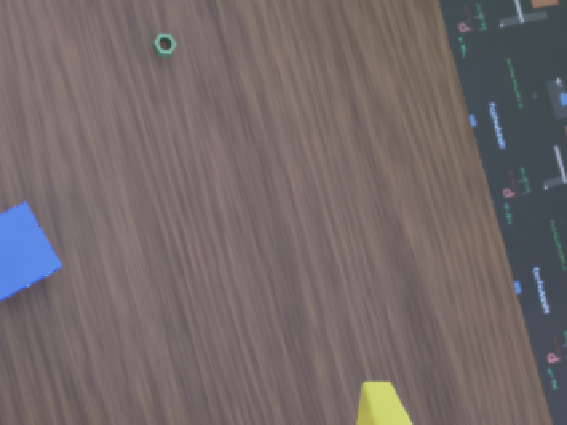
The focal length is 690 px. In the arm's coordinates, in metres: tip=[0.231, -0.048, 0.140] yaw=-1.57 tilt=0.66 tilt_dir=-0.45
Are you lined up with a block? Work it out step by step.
Block: at (8, 253)
Where the gripper would land, going straight down: (39, 355)
Error right in the picture ≈ -0.014 m
Error up in the picture ≈ 0.042 m
Picture right, in the arm's axes = (cos(yaw), sin(yaw)) = (cos(-1.57), sin(-1.57)) = (0.001, -1.000)
Picture up, in the arm's axes = (-sin(yaw), cos(yaw)) = (1.000, 0.001)
Move = error right × picture right + error up × picture up = -0.014 × (0.001, -1.000) + 0.042 × (1.000, 0.001) = (0.042, 0.014) m
Goal = tip + move = (0.231, -0.048) + (0.042, 0.014) = (0.273, -0.034) m
Distance to move = √(0.042² + 0.014²) = 0.044 m
Lined up (within 0.02 m)? 0.044 ≥ 0.02, so no
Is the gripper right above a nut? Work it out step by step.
Nut: at (170, 43)
Where the gripper would land, going straight down: (39, 355)
Error right in the picture ≈ 0.059 m
Error up in the picture ≈ 0.147 m
Picture right, in the arm's axes = (cos(yaw), sin(yaw)) = (cos(-1.57), sin(-1.57)) = (0.001, -1.000)
Picture up, in the arm's axes = (-sin(yaw), cos(yaw)) = (1.000, 0.001)
Move = error right × picture right + error up × picture up = 0.059 × (0.001, -1.000) + 0.147 × (1.000, 0.001) = (0.147, -0.059) m
Goal = tip + move = (0.231, -0.048) + (0.147, -0.059) = (0.378, -0.107) m
Distance to move = √(0.147² + (-0.059)²) = 0.158 m
Lined up (within 0.02 m)? 0.158 ≥ 0.02, so no
